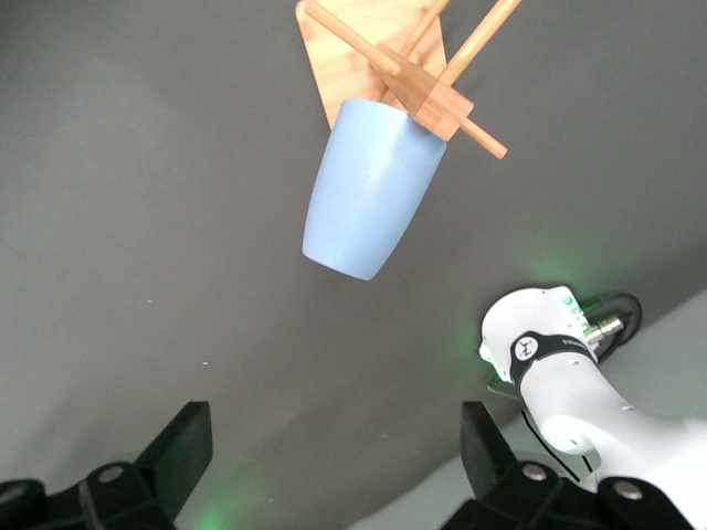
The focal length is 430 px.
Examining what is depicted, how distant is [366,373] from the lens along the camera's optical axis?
790 mm

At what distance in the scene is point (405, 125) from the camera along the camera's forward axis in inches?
10.23

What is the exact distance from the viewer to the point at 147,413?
0.81 meters

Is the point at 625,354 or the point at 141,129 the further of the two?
the point at 625,354

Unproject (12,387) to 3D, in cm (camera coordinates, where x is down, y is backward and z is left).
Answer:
(21.5, -75.6, 61.4)

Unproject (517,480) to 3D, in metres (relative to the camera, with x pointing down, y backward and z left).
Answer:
(0.052, -0.103, -0.039)

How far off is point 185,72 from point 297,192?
0.667ft

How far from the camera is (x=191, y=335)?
722 millimetres

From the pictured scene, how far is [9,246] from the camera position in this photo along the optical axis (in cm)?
62.2

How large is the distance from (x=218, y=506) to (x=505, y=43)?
106.5cm

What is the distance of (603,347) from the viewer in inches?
30.78

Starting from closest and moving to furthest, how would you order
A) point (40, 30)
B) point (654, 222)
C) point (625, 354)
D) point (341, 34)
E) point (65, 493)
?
point (65, 493) < point (341, 34) < point (40, 30) < point (654, 222) < point (625, 354)

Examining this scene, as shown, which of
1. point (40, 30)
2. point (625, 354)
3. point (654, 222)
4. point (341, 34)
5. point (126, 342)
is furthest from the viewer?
point (625, 354)

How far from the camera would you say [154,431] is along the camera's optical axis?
0.84m

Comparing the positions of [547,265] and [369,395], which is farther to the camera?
[369,395]

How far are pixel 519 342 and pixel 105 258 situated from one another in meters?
0.64

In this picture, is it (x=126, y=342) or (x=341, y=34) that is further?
(x=126, y=342)

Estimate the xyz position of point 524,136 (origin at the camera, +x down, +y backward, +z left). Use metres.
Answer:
(-0.178, -0.582, -0.229)

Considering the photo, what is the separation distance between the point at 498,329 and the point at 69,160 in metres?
0.67

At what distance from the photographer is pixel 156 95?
0.53 meters

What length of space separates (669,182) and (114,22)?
77.4 centimetres

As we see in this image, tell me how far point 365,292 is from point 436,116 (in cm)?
47.9

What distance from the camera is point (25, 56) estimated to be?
0.50 meters
